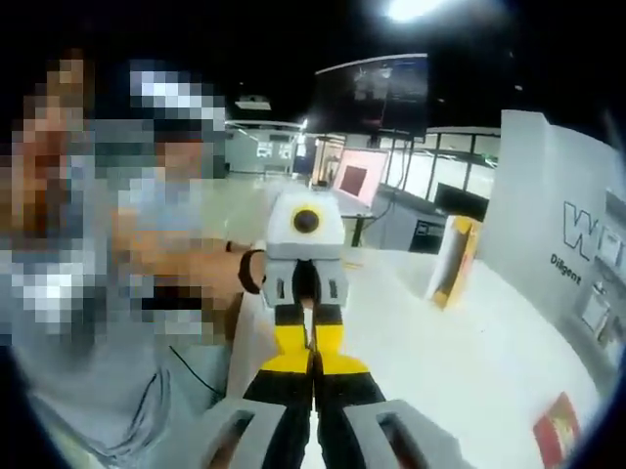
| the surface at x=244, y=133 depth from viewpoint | 396.9 centimetres |
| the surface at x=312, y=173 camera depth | 451.9 centimetres |
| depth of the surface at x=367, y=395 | 6.3 centimetres |
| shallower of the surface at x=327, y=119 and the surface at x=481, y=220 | the surface at x=327, y=119 |
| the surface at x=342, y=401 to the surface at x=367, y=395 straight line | 1.0 centimetres |
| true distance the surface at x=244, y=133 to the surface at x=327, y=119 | 423.3 centimetres |
